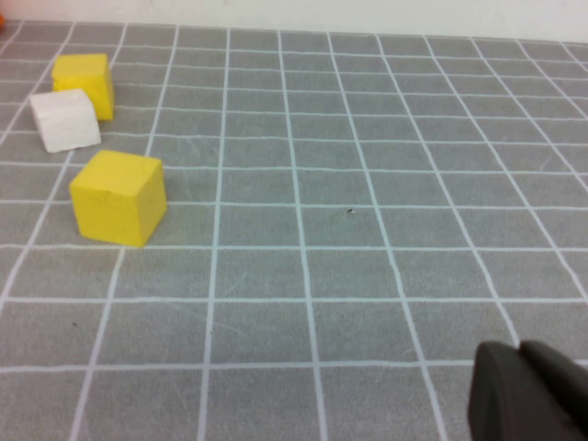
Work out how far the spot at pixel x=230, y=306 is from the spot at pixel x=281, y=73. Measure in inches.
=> 10.8
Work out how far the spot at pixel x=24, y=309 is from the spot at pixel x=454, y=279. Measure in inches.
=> 8.5
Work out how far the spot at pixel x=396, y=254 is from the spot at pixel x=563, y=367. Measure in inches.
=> 8.3
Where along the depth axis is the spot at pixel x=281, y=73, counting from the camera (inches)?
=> 19.1
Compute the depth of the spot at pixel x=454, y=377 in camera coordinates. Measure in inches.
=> 9.9
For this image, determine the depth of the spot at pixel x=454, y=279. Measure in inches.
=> 11.8
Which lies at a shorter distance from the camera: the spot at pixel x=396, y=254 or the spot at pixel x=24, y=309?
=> spot at pixel x=24, y=309
